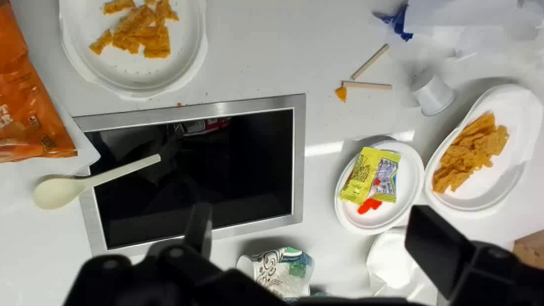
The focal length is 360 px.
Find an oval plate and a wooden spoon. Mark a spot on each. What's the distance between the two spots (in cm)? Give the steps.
Oval plate: pixel (512, 166), depth: about 61.1 cm
Wooden spoon: pixel (93, 180), depth: about 42.3 cm
Offset across the image: about 62.7 cm
Depth offset = 61.1 - 42.3 = 18.8 cm
Straight-line distance = sqrt(offset across the image^2 + depth offset^2) = sqrt(62.7^2 + 18.8^2) = 65.5 cm
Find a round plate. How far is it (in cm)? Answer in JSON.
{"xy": [191, 35], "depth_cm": 39.6}
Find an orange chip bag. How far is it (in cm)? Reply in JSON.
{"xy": [3, 99], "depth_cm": 32.6}
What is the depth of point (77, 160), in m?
0.411
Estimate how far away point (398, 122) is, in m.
0.521
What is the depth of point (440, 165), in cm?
56.3
